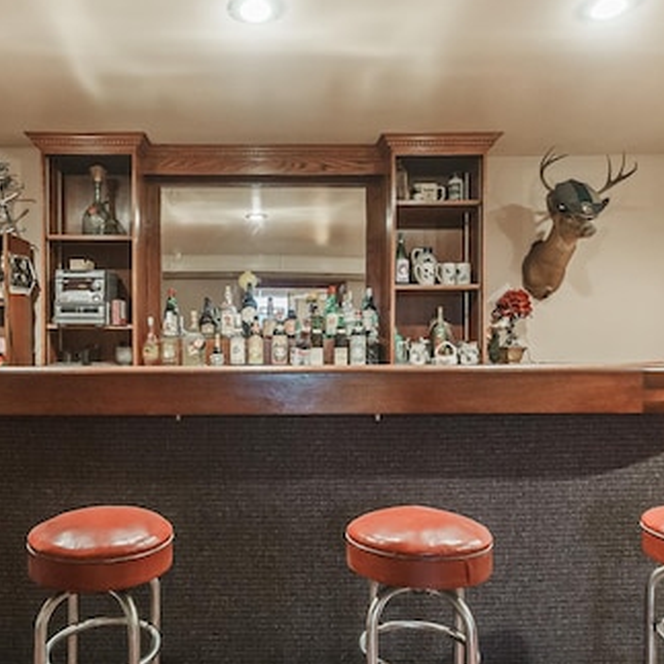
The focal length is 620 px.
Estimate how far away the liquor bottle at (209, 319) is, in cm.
376.0
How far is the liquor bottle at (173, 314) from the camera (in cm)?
367.6
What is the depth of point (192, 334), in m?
3.78
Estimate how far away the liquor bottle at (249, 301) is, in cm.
376.4
